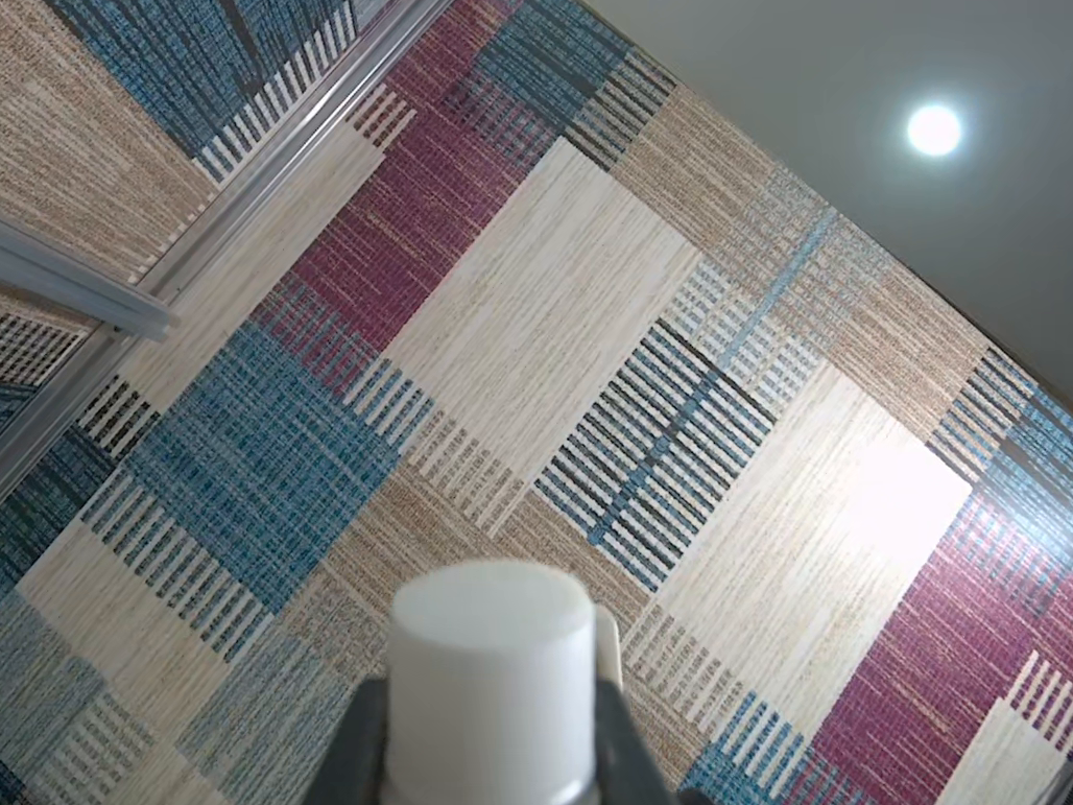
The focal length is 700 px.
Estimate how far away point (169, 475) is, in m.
0.713
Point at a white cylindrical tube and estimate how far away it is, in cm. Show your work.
Pixel: (492, 794)
Endpoints: (385, 763), (594, 763)
Size in pixels = 594 - 385 = 209 px
Actual size ~ 2.1 cm
Depth = focal length * actual size / size in pixels = 700 * 2.1 / 209 = 7.0 cm
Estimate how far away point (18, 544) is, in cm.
69.9
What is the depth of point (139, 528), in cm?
70.5
